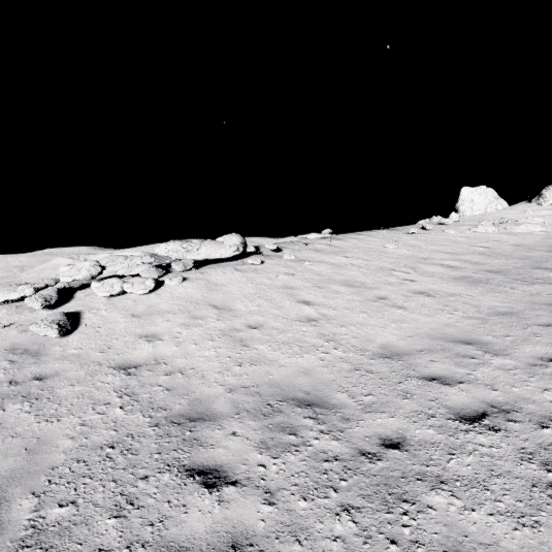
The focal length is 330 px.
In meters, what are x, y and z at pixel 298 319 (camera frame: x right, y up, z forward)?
(0.57, -1.11, 8.18)

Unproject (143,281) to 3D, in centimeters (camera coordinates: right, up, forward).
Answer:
(-388, -20, 980)

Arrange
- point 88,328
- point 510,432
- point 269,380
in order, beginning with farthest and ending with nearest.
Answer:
point 88,328, point 269,380, point 510,432

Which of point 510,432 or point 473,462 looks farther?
point 510,432

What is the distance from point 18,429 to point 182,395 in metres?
2.17

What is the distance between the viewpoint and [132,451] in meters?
4.09

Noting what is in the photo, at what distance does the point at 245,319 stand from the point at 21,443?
15.5ft

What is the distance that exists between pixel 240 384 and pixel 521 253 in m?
14.1

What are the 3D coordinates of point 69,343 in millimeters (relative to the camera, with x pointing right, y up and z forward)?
(-4439, -1475, 7139)

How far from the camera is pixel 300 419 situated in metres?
4.71

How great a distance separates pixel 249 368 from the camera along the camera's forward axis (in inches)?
242

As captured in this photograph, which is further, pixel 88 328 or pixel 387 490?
pixel 88 328

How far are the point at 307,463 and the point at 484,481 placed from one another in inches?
77.0

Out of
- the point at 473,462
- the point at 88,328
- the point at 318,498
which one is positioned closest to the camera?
the point at 318,498

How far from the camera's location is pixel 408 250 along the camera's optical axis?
49.7 feet

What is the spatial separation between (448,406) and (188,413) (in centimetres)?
392

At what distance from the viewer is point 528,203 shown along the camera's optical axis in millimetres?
22599

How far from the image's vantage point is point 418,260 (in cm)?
1355

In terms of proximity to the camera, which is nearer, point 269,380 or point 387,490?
point 387,490

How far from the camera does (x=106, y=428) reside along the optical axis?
4532 millimetres

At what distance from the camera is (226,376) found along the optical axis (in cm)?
594

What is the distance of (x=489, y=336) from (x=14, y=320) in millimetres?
11181

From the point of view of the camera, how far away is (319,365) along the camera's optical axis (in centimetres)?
631
